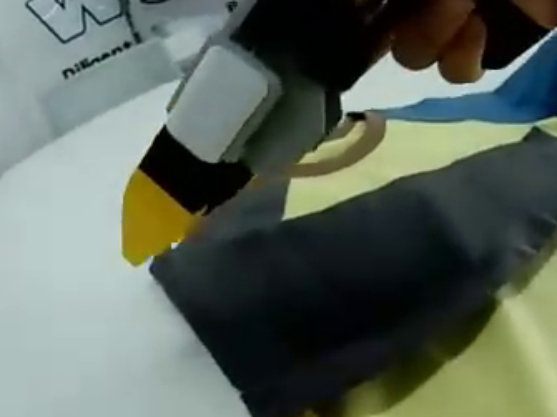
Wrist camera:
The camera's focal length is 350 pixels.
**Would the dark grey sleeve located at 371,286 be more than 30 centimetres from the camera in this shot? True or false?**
False

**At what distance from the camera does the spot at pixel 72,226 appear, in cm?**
31.0 centimetres

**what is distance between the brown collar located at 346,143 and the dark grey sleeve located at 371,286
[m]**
0.158 metres

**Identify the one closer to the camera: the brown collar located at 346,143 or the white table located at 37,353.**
The white table

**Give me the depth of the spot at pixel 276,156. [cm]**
11.6 centimetres

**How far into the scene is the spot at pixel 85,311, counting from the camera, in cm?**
19.9 centimetres

